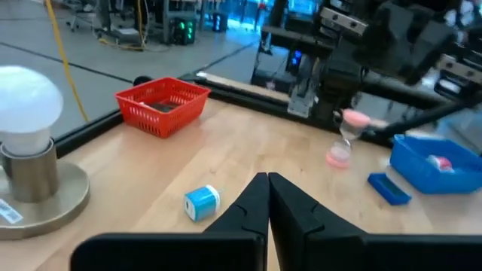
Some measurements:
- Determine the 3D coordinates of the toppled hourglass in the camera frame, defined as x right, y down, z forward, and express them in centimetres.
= [18.7, -2.5, 40.3]
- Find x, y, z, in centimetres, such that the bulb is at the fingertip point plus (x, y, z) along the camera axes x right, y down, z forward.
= [-18.2, -5.2, 8.6]
